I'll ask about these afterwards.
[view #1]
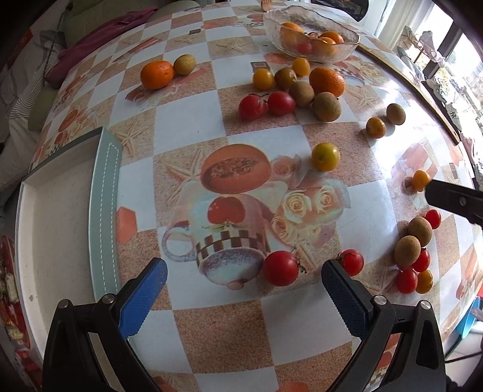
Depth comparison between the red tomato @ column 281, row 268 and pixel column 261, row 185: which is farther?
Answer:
pixel column 261, row 185
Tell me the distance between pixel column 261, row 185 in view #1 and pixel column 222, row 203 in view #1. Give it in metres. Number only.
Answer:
0.031
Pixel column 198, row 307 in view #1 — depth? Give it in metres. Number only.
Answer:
0.117
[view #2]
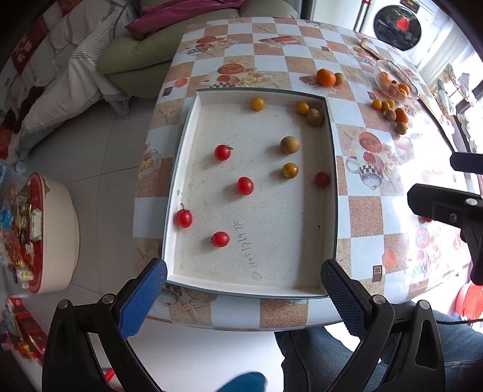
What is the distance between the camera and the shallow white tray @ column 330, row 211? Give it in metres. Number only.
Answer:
0.223
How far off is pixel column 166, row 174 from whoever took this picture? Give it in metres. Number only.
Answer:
0.268
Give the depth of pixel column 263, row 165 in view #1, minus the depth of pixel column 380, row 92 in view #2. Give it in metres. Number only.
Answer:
-0.138
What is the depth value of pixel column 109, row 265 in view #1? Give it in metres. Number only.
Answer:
0.109
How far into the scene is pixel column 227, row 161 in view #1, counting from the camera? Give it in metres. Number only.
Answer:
0.141
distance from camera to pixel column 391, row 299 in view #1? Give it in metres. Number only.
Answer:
0.108
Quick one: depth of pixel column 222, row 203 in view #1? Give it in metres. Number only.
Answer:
0.134
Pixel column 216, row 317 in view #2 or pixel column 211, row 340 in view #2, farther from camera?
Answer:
pixel column 211, row 340 in view #2
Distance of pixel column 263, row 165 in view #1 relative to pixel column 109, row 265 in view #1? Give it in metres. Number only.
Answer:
0.142
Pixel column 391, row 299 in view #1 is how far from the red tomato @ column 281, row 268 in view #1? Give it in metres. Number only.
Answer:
0.115
